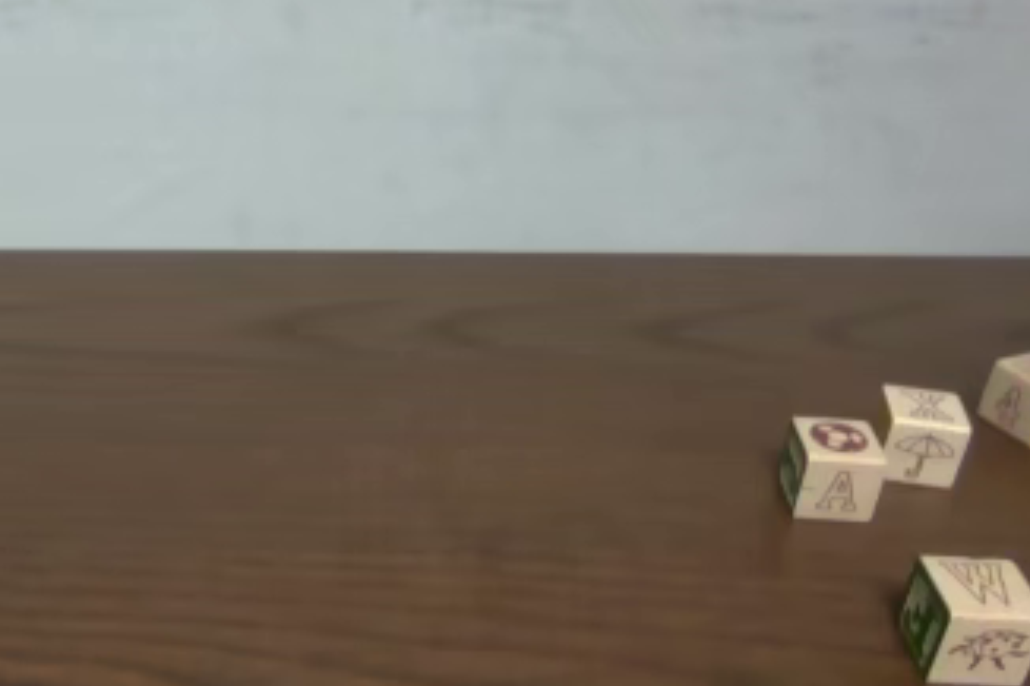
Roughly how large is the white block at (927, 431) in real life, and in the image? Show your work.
Real size ≈ 3.9 cm
Endpoints: (927, 390), (927, 485)
Apparent size = 485 − 390 = 95 px
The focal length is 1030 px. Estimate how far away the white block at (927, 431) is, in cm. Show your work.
Distance from the camera = focal length × real size ÷ apparent size = 1030 × 3.9 ÷ 95 = 42.3 cm
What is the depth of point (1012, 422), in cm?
45.6
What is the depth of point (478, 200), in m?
0.605
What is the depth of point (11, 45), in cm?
55.2
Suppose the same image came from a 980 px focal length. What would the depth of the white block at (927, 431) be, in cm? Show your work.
Distance from the camera = focal length × real size ÷ apparent size = 980 × 3.9 ÷ 95 = 40.2 cm
